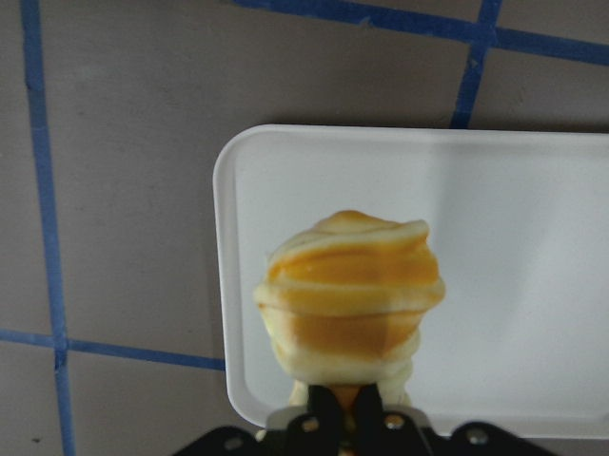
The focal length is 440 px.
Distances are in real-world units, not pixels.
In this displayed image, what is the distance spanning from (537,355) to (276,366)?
180 mm

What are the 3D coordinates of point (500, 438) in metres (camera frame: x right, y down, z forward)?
(0.046, 0.050, 0.104)

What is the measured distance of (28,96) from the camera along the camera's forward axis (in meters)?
0.247

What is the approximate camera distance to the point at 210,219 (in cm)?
27.3

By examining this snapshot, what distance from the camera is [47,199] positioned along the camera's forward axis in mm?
270

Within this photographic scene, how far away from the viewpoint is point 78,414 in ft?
1.112

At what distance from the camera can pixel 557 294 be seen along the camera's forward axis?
0.284m

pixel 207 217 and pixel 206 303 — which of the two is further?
pixel 206 303

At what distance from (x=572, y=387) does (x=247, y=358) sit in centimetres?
23.0

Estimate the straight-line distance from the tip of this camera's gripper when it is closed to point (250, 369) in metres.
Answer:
0.166

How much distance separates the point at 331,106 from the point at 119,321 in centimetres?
20.3

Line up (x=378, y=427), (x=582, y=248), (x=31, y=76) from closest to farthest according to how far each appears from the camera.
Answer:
(x=378, y=427) < (x=31, y=76) < (x=582, y=248)

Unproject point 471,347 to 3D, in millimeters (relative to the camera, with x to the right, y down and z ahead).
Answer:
(112, 81, 301)

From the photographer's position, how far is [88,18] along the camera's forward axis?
23.0 centimetres

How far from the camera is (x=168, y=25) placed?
23.1 centimetres

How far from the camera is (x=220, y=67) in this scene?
0.238 m

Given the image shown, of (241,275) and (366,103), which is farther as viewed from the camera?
(241,275)

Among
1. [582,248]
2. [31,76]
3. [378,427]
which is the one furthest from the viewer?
[582,248]

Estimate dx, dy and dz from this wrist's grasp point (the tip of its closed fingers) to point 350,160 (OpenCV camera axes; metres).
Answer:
(0.013, -0.097, 0.093)

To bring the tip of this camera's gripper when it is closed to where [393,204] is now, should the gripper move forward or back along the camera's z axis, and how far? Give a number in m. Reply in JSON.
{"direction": "forward", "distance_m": 0.103}

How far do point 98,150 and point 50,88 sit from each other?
0.040 meters

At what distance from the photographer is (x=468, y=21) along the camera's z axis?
22.6 cm

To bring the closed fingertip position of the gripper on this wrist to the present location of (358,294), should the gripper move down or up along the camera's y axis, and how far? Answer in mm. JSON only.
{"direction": "up", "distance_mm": 38}

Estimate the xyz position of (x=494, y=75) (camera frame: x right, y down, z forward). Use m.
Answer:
(0.100, -0.082, 0.236)

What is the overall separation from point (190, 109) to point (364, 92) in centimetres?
9.7

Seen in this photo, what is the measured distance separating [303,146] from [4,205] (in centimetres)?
18.9
